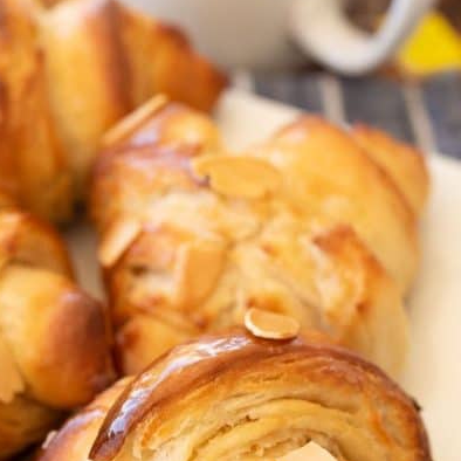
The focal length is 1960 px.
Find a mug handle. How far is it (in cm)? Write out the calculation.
Position in the image: (350, 38)
Edge pixels: (296, 41), (434, 1)
Size in the image = √((434 − 296)² + (41 − 1)²) = 144 px
True size ≈ 4.5 cm
Distance from the camera = focal length × true size ÷ size in the image = 1960 × 4.5 ÷ 144 = 61.2 cm
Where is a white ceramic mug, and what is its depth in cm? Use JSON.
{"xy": [276, 16], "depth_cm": 61.4}
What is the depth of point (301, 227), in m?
0.47
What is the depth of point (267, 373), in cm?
41.1
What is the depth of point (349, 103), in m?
0.59
